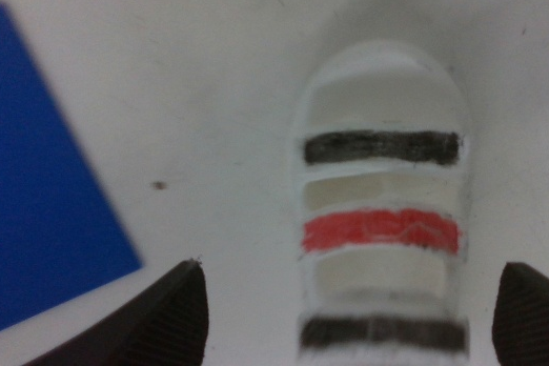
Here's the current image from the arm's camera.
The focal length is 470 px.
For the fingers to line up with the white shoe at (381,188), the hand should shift 1.0cm right.
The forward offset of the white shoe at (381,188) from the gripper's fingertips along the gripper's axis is 2.9cm.
